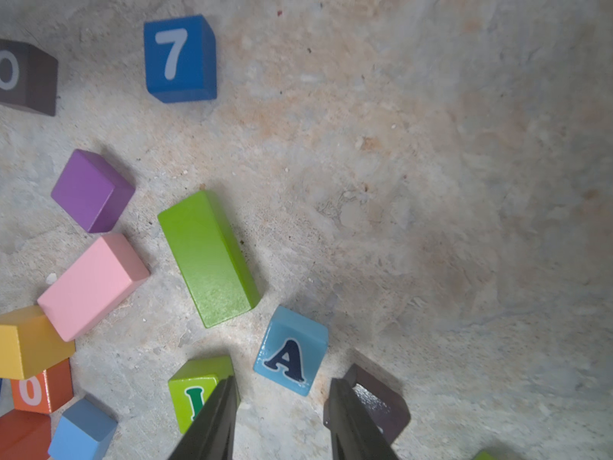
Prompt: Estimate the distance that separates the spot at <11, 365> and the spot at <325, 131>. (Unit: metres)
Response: 0.209

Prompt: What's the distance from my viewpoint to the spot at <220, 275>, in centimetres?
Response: 12.7

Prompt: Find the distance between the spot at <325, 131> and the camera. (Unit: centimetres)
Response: 13.2

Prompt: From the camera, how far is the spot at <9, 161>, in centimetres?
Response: 15.1

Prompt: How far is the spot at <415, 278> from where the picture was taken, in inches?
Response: 5.2

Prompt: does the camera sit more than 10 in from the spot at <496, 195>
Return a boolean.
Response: False

